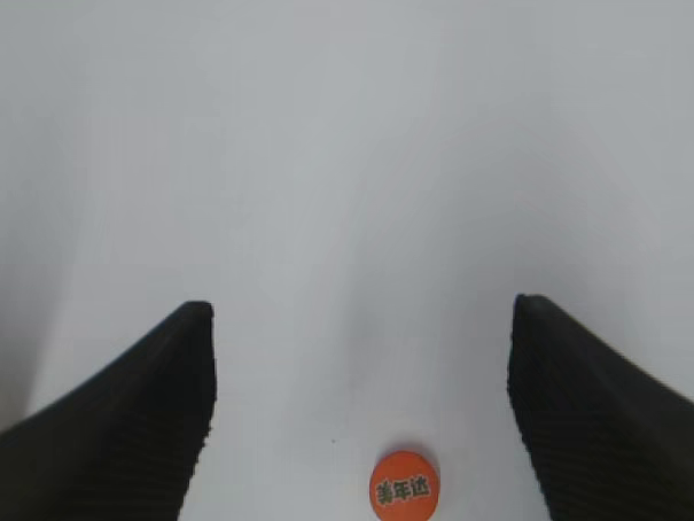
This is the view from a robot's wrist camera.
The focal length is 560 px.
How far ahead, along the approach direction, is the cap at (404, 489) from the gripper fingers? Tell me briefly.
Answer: The axial distance from the jaws to the cap at (404, 489) is 62 mm.
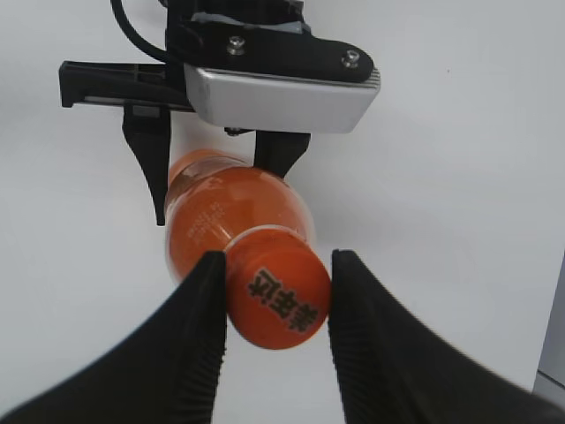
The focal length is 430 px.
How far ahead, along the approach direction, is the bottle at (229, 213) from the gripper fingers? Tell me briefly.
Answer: The axial distance from the jaws to the bottle at (229, 213) is 29 mm.
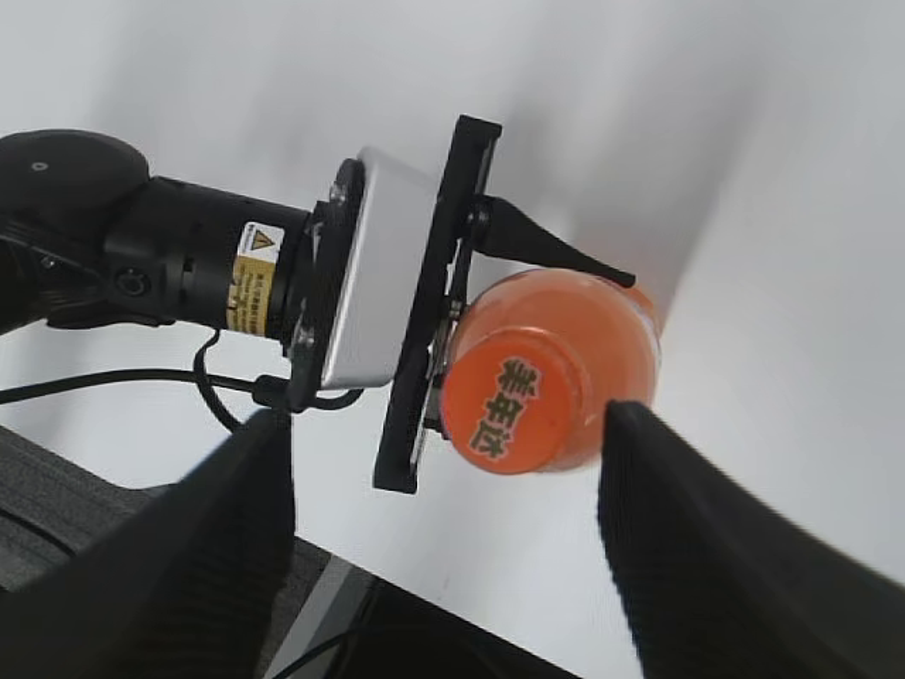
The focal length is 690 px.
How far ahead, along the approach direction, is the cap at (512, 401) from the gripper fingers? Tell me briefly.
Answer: The axial distance from the jaws to the cap at (512, 401) is 24 mm.
